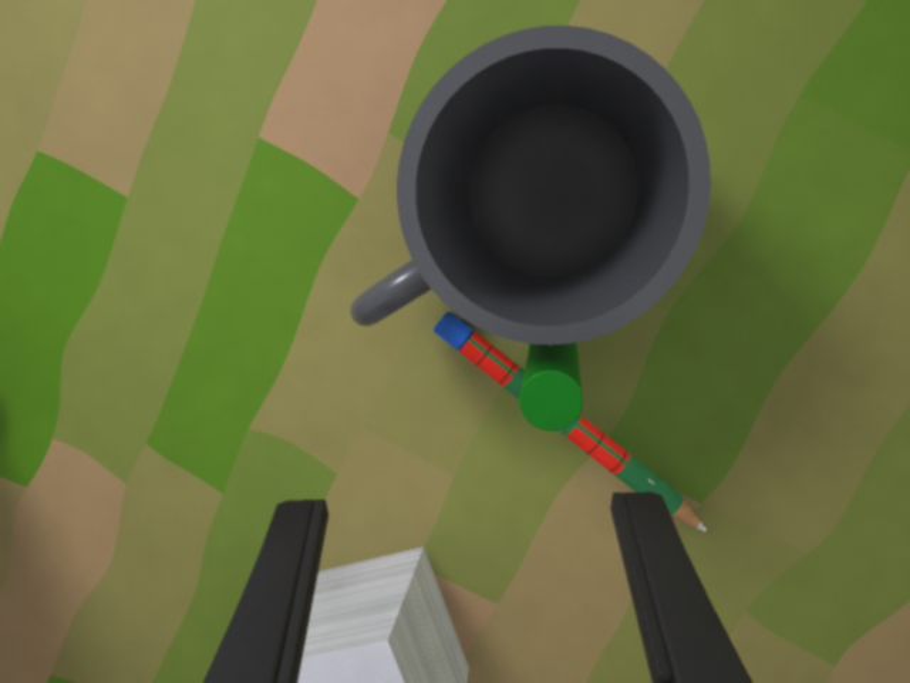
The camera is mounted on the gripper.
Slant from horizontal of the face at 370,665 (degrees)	0
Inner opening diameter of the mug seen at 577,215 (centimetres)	7
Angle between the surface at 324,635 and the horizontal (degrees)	90
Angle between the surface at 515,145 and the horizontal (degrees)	0
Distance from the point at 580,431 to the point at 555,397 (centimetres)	8
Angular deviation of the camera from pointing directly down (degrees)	16
